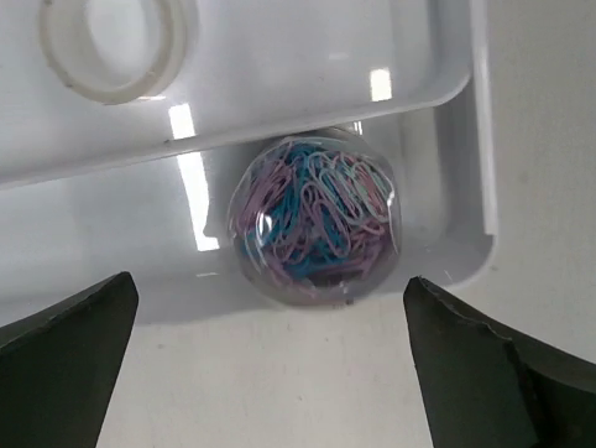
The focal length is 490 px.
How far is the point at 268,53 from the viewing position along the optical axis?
0.614ft

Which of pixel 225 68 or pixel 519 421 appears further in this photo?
pixel 225 68

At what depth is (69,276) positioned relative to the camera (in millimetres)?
219

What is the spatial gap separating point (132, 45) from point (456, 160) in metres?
0.132

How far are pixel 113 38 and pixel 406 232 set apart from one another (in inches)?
5.54

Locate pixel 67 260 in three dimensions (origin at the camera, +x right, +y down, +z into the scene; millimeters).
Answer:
(-105, 17, 217)

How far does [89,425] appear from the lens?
4.56 inches

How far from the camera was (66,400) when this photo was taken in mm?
104

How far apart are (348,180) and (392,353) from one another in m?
0.109

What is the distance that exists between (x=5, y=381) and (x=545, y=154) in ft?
0.654

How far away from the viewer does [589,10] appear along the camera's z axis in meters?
0.183

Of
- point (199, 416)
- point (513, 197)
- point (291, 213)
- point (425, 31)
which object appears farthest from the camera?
point (199, 416)

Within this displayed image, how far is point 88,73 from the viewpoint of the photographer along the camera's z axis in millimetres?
189

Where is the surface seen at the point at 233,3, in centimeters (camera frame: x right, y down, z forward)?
(-2.4, -8.3, 18.3)

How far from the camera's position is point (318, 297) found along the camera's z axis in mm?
168

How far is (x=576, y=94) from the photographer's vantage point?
0.628ft

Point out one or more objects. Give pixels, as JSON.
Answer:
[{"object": "clear tape ring", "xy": [116, 25]}]

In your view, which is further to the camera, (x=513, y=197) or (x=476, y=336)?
(x=513, y=197)
